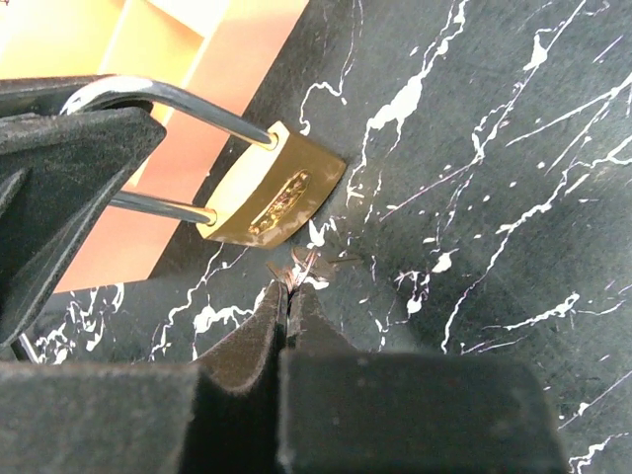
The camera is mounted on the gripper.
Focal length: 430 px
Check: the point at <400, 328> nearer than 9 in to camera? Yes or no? Yes
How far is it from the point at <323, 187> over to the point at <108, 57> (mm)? The point at <323, 187> and the point at <108, 57> sit about 112 mm from each other.
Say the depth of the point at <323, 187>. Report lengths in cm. Looking through the camera, the point at <323, 187> is about 19.4 cm away.
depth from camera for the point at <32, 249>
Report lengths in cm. The distance between the lens and the point at <32, 249> is 11.8 cm.
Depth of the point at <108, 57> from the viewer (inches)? The distance from the camera to the point at <108, 57> is 7.5 in.
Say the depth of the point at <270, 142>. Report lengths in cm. The camera sees the point at <270, 142> at a depth of 15.9 cm.
